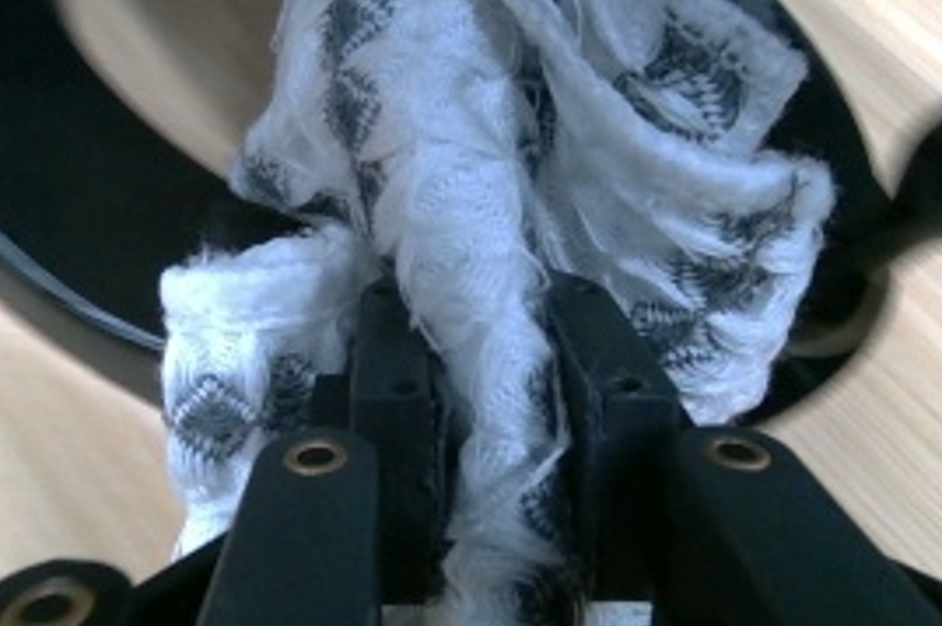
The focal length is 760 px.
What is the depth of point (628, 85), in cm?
10.3
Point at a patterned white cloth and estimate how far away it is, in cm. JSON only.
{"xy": [516, 124], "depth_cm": 9.6}
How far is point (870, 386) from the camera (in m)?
0.18
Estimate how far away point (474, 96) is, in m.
0.09
